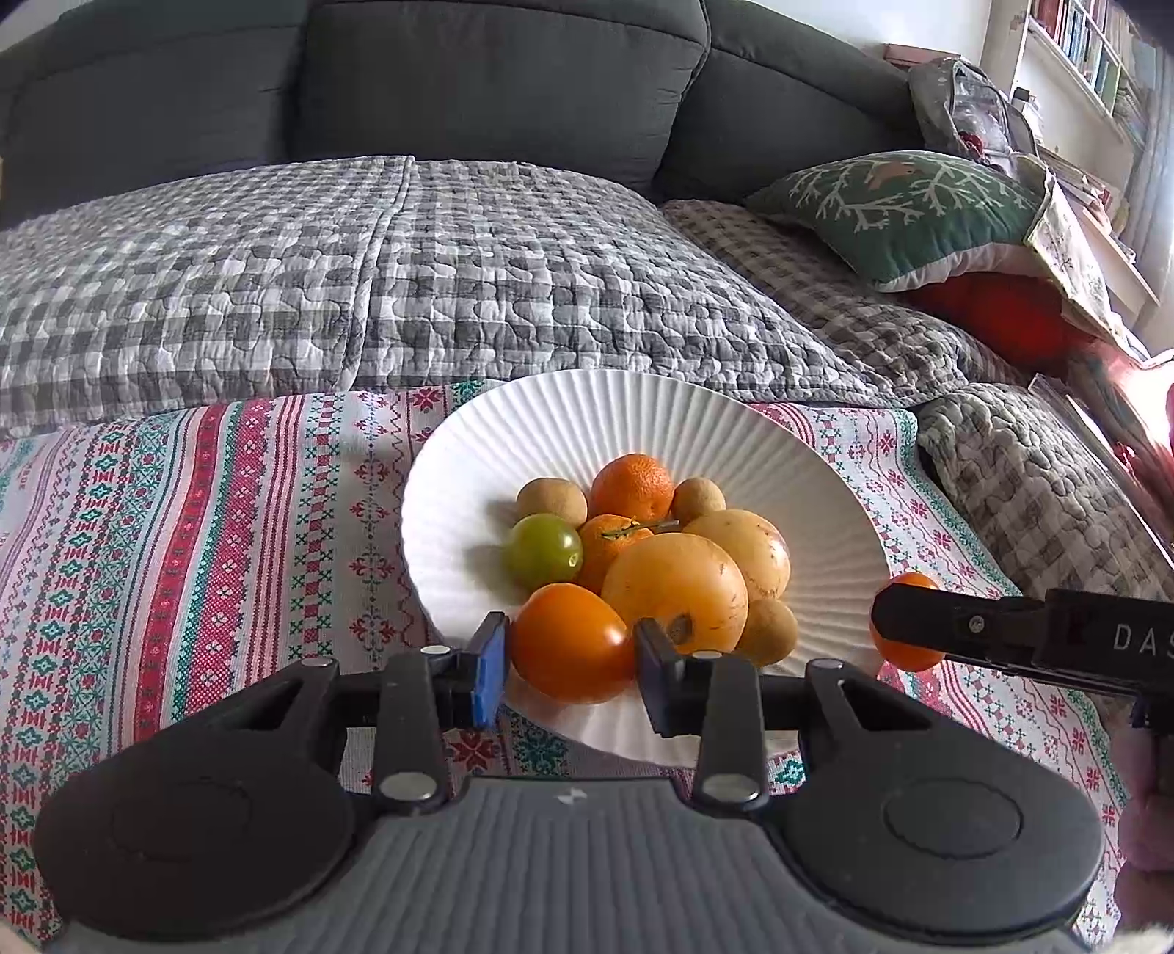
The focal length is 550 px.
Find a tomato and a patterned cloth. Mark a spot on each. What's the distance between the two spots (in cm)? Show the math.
Tomato: pixel (572, 647), depth ≈ 13.4 cm
Patterned cloth: pixel (181, 555), depth ≈ 19.9 cm
Difference in the image plane ≈ 17.5 cm
Depth difference = 19.9 - 13.4 = 6.5 cm
Distance = √(difference in the image plane² + depth difference²) = √(17.5² + 6.5²) = 18.7 cm
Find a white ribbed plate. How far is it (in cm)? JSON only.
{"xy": [560, 422], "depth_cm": 27.0}
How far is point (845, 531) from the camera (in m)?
0.238
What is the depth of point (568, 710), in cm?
15.4
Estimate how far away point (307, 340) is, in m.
0.275
